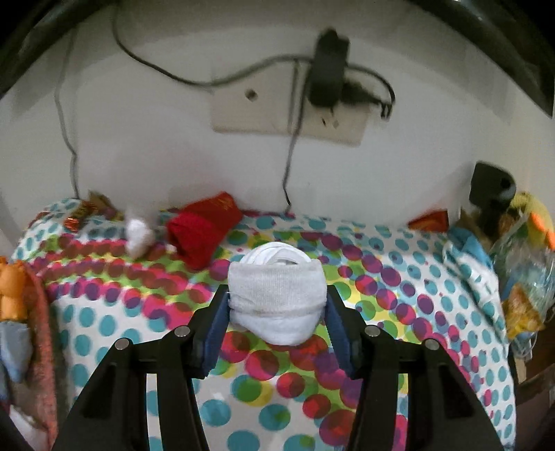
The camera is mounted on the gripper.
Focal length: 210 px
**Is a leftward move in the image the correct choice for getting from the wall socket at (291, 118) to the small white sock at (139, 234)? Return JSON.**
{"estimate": "yes"}

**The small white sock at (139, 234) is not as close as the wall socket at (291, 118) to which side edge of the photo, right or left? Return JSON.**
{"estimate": "right"}

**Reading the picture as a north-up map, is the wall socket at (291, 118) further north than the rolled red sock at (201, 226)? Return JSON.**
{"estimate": "yes"}

